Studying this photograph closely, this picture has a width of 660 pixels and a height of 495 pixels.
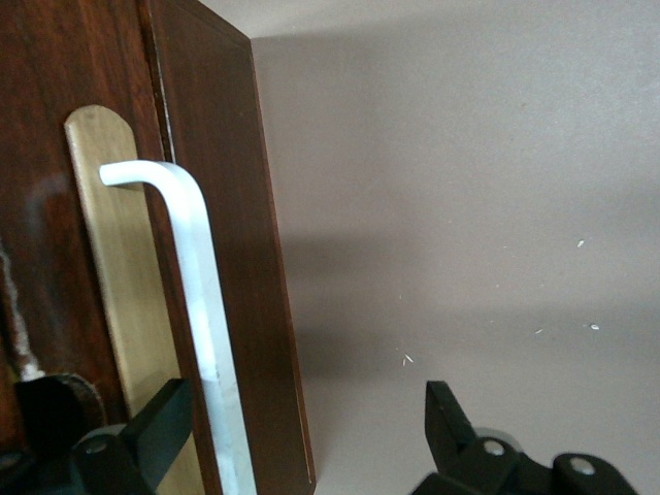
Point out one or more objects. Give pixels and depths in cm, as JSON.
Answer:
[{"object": "white handle", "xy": [202, 309], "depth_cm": 13.8}]

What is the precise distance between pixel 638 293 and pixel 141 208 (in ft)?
0.92

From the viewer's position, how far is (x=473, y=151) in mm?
252

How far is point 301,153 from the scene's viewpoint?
11.05 inches

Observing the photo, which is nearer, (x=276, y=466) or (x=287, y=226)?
(x=276, y=466)

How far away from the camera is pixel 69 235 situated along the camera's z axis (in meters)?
0.13

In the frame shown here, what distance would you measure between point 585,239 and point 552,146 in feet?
0.20

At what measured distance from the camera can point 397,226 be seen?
273 mm

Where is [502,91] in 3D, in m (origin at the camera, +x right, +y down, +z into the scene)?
(0.103, -0.098, 0.241)

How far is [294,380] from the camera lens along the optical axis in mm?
301

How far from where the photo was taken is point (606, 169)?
9.25 inches

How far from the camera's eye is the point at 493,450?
0.340ft

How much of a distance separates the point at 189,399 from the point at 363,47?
228 millimetres

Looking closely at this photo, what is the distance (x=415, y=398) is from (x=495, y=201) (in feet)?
0.50

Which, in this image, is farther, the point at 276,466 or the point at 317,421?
the point at 317,421

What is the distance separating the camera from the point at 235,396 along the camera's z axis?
5.93 inches

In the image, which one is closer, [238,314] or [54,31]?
[54,31]

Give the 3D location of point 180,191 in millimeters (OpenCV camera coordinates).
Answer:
(-51, -20, 134)
